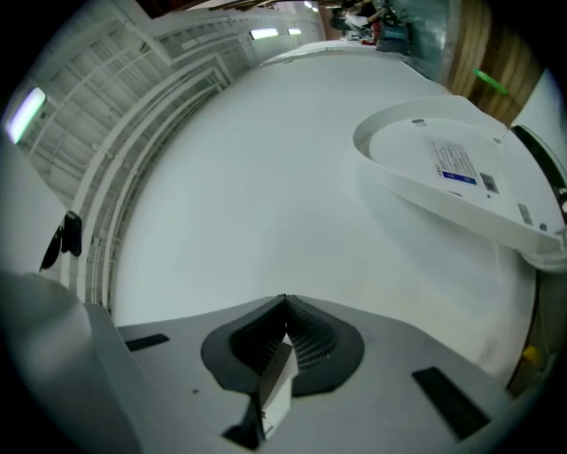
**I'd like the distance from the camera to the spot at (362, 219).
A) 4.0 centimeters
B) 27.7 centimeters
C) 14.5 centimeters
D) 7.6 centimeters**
B) 27.7 centimeters

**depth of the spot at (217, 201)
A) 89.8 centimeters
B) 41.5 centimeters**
B) 41.5 centimeters

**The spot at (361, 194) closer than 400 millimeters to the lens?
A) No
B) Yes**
B) Yes

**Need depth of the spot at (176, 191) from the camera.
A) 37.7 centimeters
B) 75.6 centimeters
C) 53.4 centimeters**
C) 53.4 centimeters

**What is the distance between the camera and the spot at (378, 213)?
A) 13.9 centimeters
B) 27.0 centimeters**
B) 27.0 centimeters

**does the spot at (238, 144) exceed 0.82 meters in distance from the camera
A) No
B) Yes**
A) No

